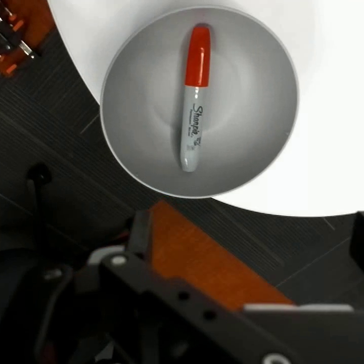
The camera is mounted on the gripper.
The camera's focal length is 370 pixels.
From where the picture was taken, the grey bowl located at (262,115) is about 0.362 m away.
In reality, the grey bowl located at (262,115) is 0.168 m wide.
